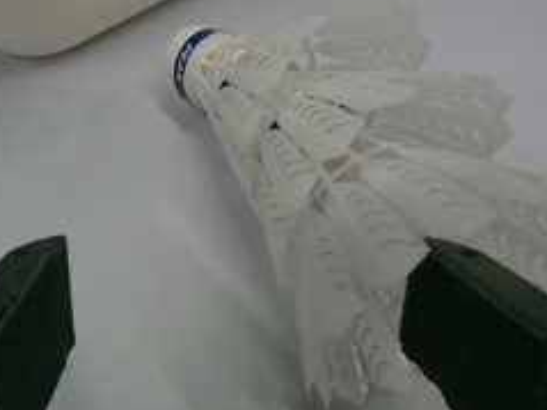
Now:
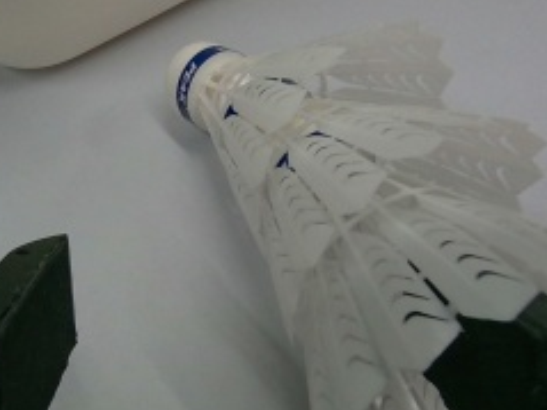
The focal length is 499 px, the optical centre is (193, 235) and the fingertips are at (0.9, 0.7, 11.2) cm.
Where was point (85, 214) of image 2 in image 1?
[87, 196]
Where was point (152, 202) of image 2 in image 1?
[151, 180]
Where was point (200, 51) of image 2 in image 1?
[195, 33]
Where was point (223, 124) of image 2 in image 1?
[217, 96]
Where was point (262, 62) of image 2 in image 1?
[251, 38]
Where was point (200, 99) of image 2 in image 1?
[195, 78]
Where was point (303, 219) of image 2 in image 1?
[290, 170]
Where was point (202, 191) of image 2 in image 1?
[199, 166]
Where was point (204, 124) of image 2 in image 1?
[200, 101]
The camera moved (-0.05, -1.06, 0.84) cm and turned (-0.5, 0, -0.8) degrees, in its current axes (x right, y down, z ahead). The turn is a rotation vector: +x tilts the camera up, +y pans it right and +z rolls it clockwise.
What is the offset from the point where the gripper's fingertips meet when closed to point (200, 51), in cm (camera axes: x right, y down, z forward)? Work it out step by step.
In image 1: (195, 33)
Lens distortion: small
Without the rotation = (195, 33) rotated by (0.5, 0, 0.8) degrees = (198, 28)
Disparity in y = 28 - 51 = -23 px
Pixels from centre = 28 - 235 = -207 px
Depth = (focal length * move down - pixels from centre * move ahead) / disparity = (499 * (-1.06) - (-207) * 0.84) / (-23) = (-528.94 - (-173.88)) / (-23) = -355.06 / (-23) = 15.4 cm
Right of the camera = (x - centre x) * depth / focal length = (200 - 193) * 15.4 / 499 = 0.2 cm
Down from the camera = (y - centre y) * depth / focal length = (51 - 235) * 15.4 / 499 = -5.7 cm
Offset = (right, down, depth) - fingertips = (0.2, -5.7, 15.4) - (0.9, 0.7, 11.2) = (-0.7, -6.4, 4.2) cm
Is that point where the fingertips would close? no
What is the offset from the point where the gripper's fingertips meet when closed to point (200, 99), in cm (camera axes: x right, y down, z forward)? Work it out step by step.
In image 1: (195, 78)
Lens distortion: small
Without the rotation = (195, 78) rotated by (0.5, 0, 0.8) degrees = (197, 73)
Disparity in y = 73 - 99 = -26 px
Pixels from centre = 73 - 235 = -162 px
Depth = (focal length * move down - pixels from centre * move ahead) / disparity = (499 * (-1.06) - (-162) * 0.84) / (-26) = (-528.94 - (-136.08)) / (-26) = -392.86 / (-26) = 15.1 cm
Right of the camera = (x - centre x) * depth / focal length = (200 - 193) * 15.1 / 499 = 0.2 cm
Down from the camera = (y - centre y) * depth / focal length = (99 - 235) * 15.1 / 499 = -4.1 cm
Offset = (right, down, depth) - fingertips = (0.2, -4.1, 15.1) - (0.9, 0.7, 11.2) = (-0.7, -4.8, 3.9) cm
Is that point where the fingertips would close? no
